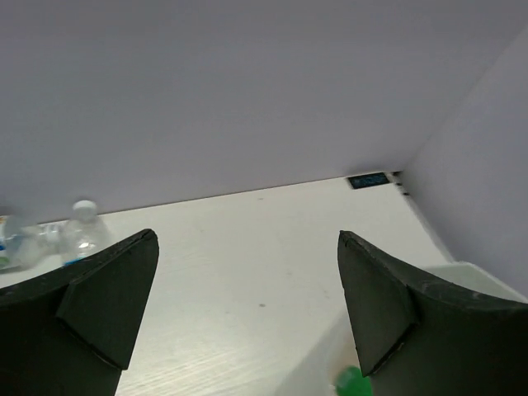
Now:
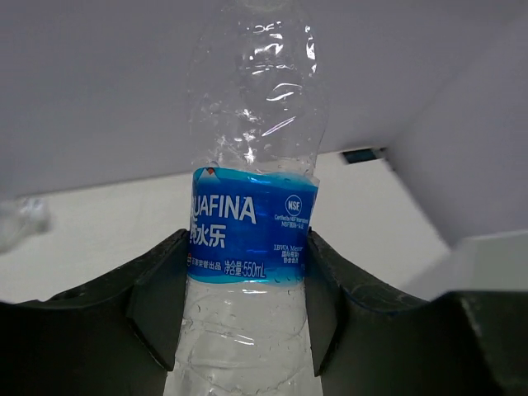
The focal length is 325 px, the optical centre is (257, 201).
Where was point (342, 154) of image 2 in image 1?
[348, 179]
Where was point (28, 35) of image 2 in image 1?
[30, 98]
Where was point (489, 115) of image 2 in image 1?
[498, 135]
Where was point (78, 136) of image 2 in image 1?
[83, 172]
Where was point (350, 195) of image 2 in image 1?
[352, 221]
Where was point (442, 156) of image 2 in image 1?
[455, 179]
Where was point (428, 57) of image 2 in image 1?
[420, 82]
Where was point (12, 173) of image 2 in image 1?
[34, 204]
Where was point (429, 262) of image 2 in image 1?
hidden
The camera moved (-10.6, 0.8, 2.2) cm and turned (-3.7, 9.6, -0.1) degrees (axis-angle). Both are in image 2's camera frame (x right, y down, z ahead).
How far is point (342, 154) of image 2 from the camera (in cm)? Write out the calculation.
Same point in image 1: (348, 179)
Lens distortion: small
With the camera's turn undone = (348, 179) rotated by (3.7, -9.6, 0.1) degrees = (292, 159)
Shift in x = 292 − 342 = -50 px
Pixels from centre = 292 − 257 = 35 px
Depth = (focal length × move right − pixels from centre × move ahead) / shift = (325 × (-10.6) − 35 × 2.2) / (-50) = (-3445 − 77) / (-50) = -3522 / (-50) = 70.4 cm
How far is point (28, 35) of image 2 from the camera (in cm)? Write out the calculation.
Same point in image 1: (30, 98)
Lens distortion: small
With the camera's turn undone = (30, 98) rotated by (3.7, -9.6, 0.1) degrees = (-70, 56)
Shift in x = -70 − 28 = -98 px
Pixels from centre = -70 − 257 = -327 px
Depth = (focal length × move right − pixels from centre × move ahead) / shift = (325 × (-10.6) − (-327) × 2.2) / (-98) = (-3445 − (-719.4)) / (-98) = -2725.6 / (-98) = 27.8 cm
